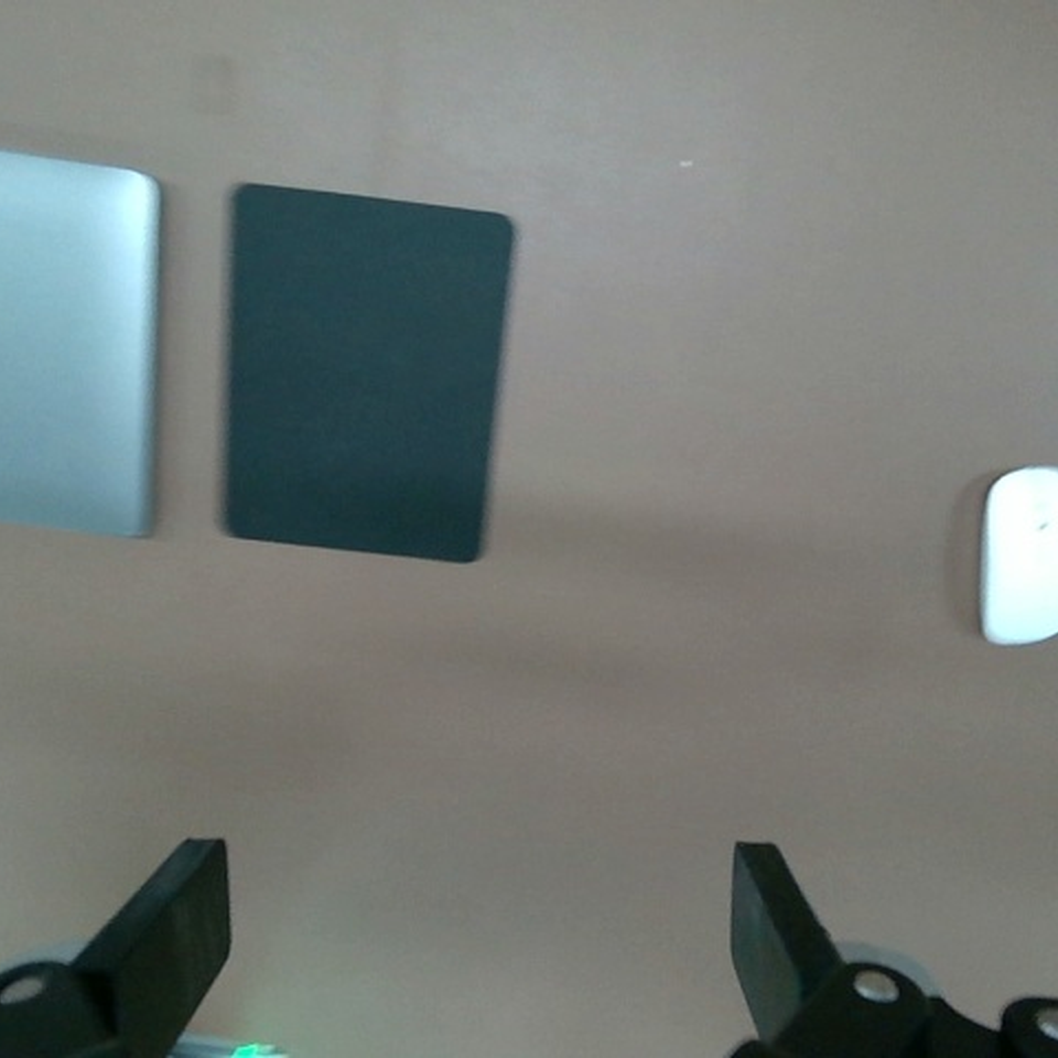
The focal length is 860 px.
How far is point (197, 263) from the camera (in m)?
0.49
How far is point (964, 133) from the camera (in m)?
0.47
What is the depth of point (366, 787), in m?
0.57
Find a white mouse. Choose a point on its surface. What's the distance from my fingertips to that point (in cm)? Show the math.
Where the fingertips would meet: pixel (482, 861), depth ≈ 16.4 cm
White mouse: pixel (1037, 508), depth ≈ 52.1 cm
Forward = object depth − fingertip depth = 52.1 − 16.4 = 35.7 cm
Right of the fingertips ≈ 31.8 cm
Down from the fingertips ≈ -8.1 cm
Distance = √(forward² + right² + down²) = √(35.7² + 31.8² + (-8.1)²) = 48.5 cm
